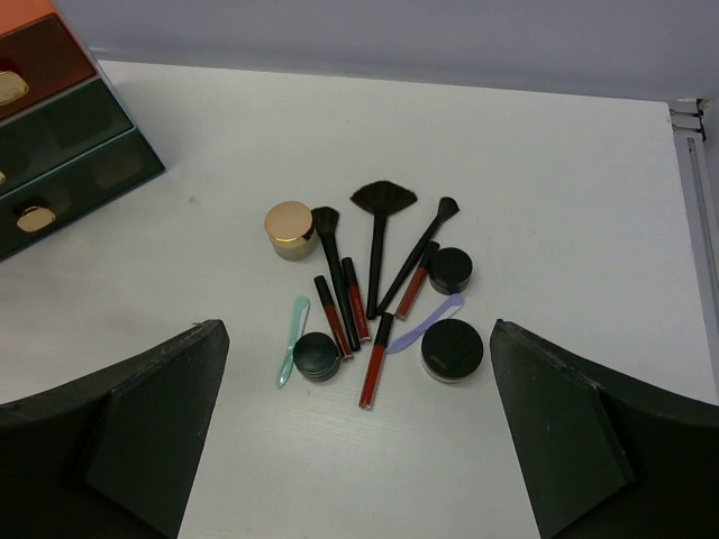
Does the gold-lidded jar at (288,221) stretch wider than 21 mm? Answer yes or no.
yes
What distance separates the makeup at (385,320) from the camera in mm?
~482 mm
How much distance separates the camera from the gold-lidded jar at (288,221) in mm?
~507 mm
